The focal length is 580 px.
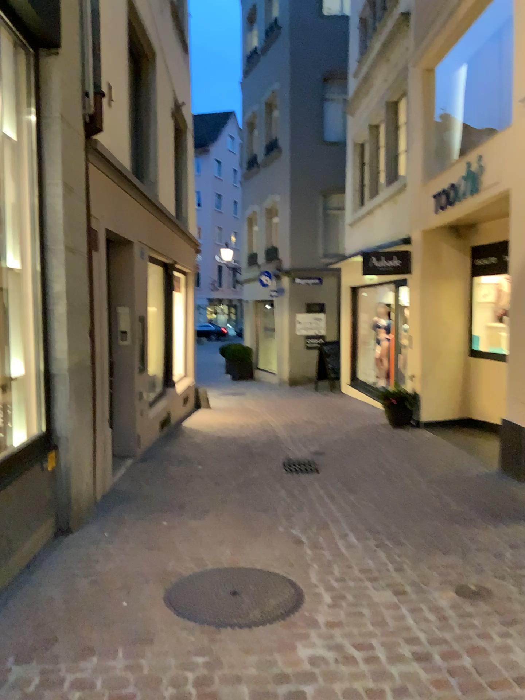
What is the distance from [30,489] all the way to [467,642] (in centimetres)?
247

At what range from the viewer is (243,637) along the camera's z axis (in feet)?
8.60

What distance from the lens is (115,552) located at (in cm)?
370

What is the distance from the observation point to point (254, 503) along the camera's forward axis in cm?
482

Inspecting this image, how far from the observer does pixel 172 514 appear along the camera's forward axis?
4551 mm

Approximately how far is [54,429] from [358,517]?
2311 mm

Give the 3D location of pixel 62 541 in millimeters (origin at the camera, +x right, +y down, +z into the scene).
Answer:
(-1313, 1317, 3842)

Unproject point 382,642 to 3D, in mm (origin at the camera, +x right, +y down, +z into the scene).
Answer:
(538, 1330, 2572)

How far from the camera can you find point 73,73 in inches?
148

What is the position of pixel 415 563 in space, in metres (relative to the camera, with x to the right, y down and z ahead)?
(0.94, 1.34, 3.54)

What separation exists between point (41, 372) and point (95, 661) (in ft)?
6.64

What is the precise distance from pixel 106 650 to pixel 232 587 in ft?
2.57

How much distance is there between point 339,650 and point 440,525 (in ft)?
6.54

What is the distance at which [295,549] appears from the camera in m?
3.78

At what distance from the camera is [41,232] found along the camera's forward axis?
387 cm

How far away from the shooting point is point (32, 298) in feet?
12.6

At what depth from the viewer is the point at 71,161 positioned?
152 inches
